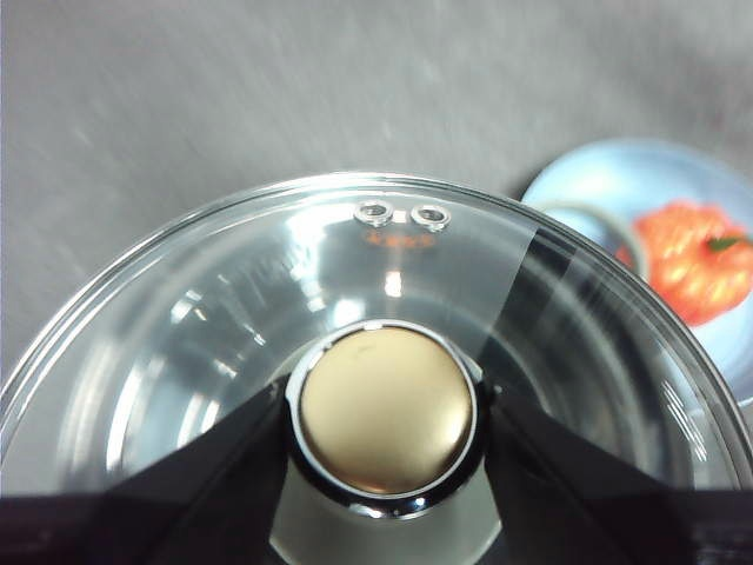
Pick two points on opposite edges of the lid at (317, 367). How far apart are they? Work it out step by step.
Physical span ~ 19.2 cm
Edges: (18, 367), (713, 367)
Span in the image = 713 - 18 = 695 px
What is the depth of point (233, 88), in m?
0.46
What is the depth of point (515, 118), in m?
0.44
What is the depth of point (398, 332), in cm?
11.4
